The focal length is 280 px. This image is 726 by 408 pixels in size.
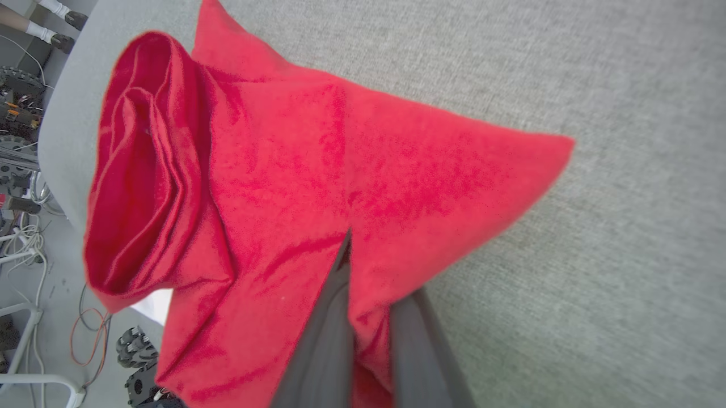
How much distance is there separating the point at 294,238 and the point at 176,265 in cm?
6.9

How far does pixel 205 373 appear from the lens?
0.13 m

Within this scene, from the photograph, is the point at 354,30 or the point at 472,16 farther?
the point at 354,30

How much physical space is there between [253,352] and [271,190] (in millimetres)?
75

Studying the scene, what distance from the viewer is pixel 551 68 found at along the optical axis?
105 mm

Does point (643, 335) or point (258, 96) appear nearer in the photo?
point (643, 335)

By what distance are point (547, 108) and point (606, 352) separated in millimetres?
86

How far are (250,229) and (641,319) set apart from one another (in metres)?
0.16

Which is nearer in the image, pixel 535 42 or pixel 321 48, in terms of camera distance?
pixel 535 42

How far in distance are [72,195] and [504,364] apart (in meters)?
0.41

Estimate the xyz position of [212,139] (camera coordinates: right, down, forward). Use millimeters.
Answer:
(-82, -35, 153)

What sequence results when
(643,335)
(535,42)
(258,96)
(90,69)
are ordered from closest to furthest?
(643,335) → (535,42) → (258,96) → (90,69)

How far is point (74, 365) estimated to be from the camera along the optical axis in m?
0.97

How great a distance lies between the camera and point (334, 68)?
0.15 meters

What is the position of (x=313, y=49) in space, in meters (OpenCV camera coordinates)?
(-0.026, -0.087, 0.155)

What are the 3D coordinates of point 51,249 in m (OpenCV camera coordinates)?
(-1.360, 0.203, 1.165)

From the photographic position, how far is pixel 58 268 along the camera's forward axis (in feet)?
3.65

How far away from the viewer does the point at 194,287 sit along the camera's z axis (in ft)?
0.47

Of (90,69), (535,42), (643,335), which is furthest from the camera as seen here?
(90,69)

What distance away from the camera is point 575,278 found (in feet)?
0.30

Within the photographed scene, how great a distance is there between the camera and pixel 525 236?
3.93 inches

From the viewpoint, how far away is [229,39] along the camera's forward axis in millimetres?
152
